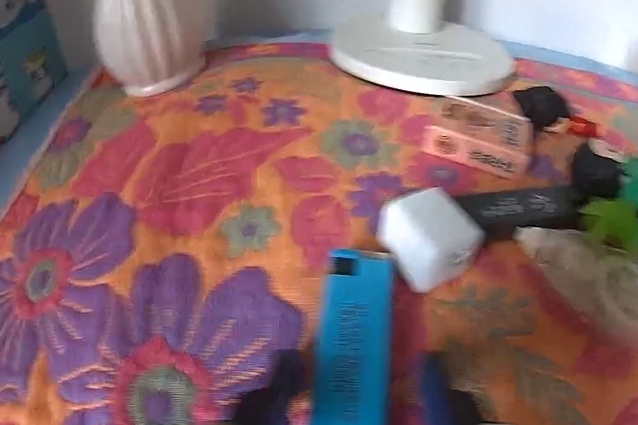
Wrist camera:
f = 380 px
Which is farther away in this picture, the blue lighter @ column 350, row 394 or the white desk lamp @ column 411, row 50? The white desk lamp
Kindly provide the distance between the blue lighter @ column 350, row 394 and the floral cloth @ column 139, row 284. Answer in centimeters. 9.7 centimeters
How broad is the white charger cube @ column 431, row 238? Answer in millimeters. 32 millimeters
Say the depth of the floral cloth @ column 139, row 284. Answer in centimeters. 13.8 centimeters
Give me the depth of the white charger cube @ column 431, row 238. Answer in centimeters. 12.9 centimeters
